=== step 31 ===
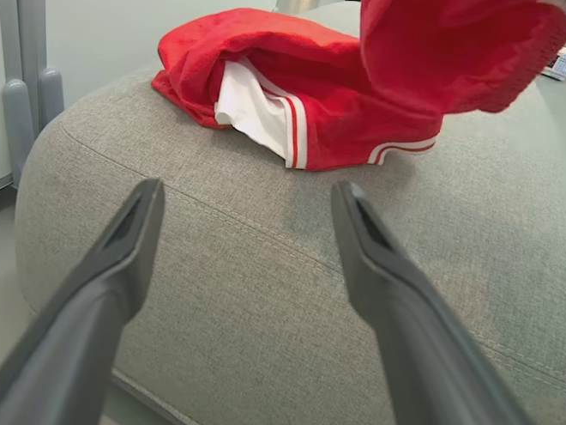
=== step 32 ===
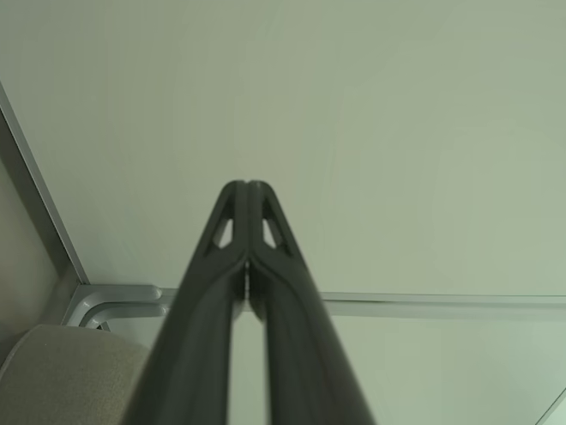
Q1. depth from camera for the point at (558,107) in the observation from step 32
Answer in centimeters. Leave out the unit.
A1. 60.2

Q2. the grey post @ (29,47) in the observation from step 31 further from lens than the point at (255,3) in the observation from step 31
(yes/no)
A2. No

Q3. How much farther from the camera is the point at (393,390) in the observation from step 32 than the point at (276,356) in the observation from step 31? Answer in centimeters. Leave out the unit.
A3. 83.7

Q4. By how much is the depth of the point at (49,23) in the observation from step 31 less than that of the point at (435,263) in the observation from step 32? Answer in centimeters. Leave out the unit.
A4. 27.4

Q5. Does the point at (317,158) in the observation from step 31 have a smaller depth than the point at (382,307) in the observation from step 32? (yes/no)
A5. Yes

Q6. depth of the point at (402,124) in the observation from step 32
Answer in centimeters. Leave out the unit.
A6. 62.8

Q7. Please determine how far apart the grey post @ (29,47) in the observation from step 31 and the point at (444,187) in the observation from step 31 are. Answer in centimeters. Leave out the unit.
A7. 58.1

